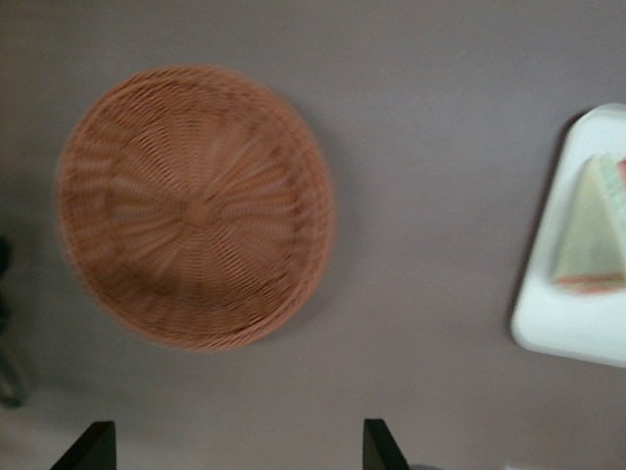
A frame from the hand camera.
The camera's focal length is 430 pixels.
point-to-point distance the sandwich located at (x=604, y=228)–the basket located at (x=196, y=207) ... 16.8 in
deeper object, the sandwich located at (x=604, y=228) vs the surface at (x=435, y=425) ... The surface at (x=435, y=425)
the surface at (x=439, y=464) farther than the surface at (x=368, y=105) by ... 2.8 in
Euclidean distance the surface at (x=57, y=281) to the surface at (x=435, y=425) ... 19.6 in
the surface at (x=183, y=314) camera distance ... 19.3 in
